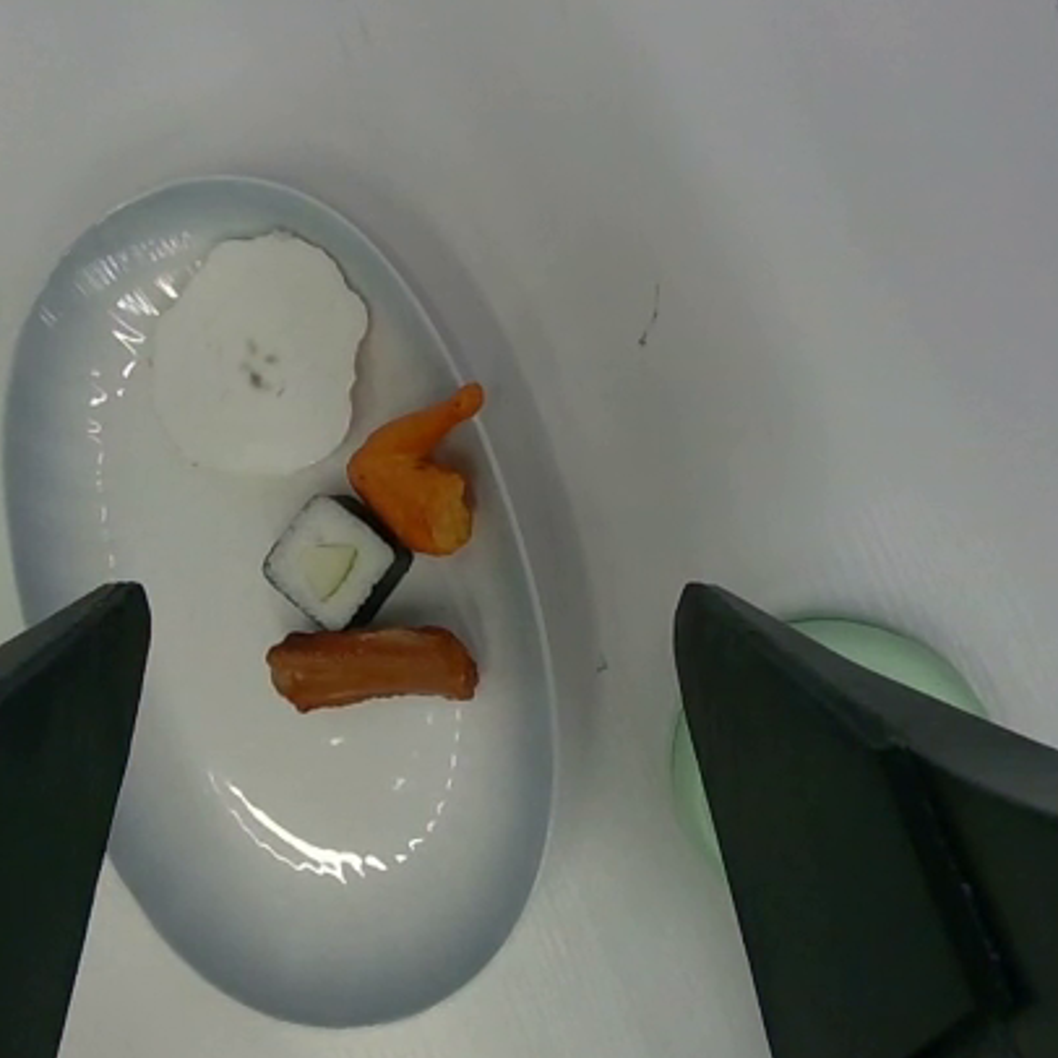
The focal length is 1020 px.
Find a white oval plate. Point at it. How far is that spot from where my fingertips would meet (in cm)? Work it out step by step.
Where the fingertips would meet: at (407, 608), depth: about 14.9 cm
White oval plate: at (337, 861), depth: about 39.0 cm
Forward = object depth - fingertip depth = 39.0 - 14.9 = 24.1 cm
Right of the fingertips: about -3.0 cm
Down from the fingertips: about 12.8 cm
Distance = sqrt(forward^2 + right^2 + down^2) = sqrt(24.1^2 + (-3.0)^2 + 12.8^2) = 27.5 cm
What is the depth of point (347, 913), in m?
0.38
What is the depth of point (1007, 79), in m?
0.36
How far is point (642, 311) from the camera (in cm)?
38.1
